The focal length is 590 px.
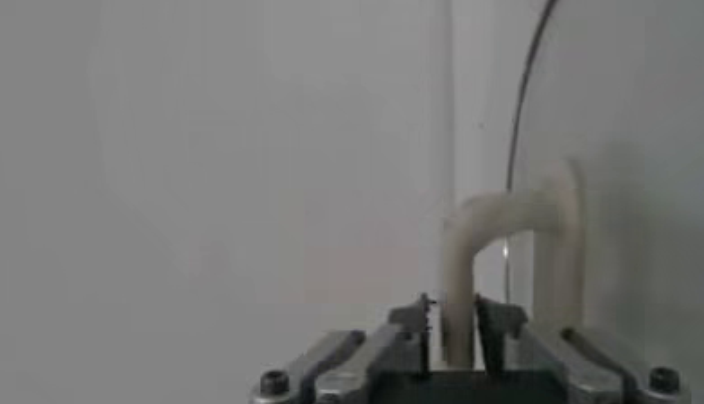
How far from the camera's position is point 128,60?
1.657 feet

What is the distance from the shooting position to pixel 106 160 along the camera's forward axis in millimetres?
520

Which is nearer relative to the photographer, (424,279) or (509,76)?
(509,76)

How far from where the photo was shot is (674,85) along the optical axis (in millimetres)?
176

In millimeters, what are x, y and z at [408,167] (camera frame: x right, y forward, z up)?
(53, 542, 32)

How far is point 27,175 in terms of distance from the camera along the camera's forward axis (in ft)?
1.69

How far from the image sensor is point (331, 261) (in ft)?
1.82

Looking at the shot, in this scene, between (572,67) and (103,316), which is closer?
(572,67)

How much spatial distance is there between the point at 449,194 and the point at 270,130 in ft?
0.55

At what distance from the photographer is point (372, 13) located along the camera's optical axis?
512 millimetres

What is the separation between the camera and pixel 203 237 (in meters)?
0.54

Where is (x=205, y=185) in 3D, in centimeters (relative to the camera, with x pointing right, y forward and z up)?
(-12.5, 53.1, 1.5)

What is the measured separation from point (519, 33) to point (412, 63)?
205mm

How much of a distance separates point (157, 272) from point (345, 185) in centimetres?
18.0

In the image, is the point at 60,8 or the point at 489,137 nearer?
the point at 489,137

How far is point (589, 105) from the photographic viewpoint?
235mm

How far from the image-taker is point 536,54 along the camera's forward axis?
29.1cm

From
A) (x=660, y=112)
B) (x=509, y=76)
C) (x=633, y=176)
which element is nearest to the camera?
(x=660, y=112)

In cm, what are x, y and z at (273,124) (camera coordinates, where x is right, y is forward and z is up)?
(-6.7, 52.6, 6.8)

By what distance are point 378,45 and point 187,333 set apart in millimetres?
308

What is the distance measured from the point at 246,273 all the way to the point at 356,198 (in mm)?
119

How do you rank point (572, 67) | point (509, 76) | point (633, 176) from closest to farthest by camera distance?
point (633, 176)
point (572, 67)
point (509, 76)

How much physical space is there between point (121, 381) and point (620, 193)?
1.598ft
